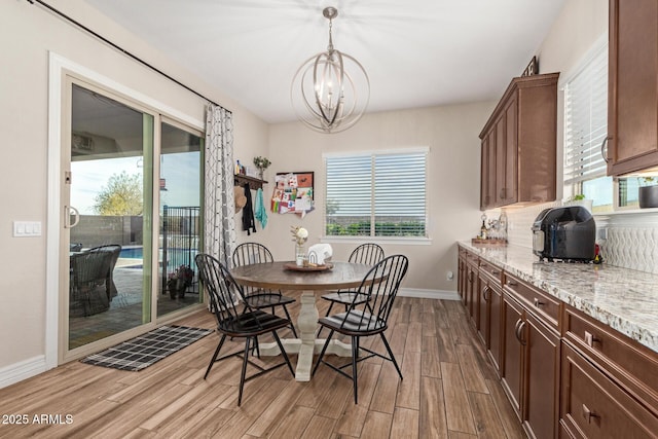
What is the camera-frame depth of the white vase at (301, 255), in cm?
281.2
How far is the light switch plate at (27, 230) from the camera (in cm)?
232.2
